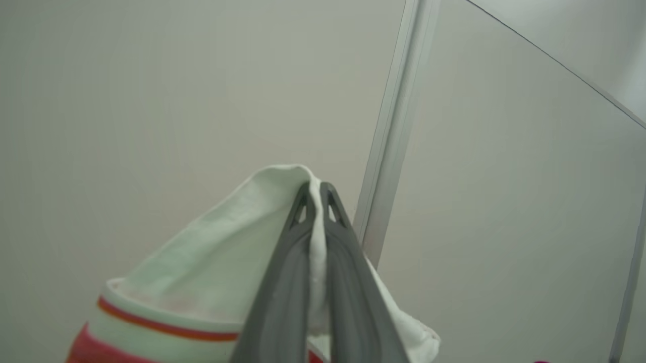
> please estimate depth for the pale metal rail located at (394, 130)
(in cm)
43.6
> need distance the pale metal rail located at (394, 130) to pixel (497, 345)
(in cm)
53.8
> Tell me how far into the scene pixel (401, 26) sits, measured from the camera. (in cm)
42.7
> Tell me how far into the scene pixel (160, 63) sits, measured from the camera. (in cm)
30.5
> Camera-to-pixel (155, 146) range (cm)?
30.5
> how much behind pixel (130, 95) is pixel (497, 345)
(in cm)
23.9
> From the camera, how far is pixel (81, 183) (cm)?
27.9
